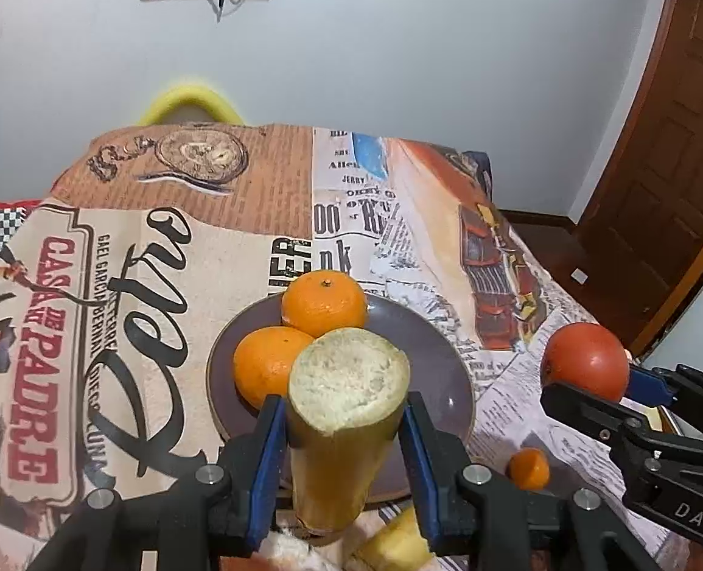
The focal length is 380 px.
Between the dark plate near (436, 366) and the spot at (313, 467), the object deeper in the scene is the dark plate near (436, 366).
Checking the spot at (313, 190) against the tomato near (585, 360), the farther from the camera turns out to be the spot at (313, 190).
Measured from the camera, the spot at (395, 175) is 52.0 centimetres away.
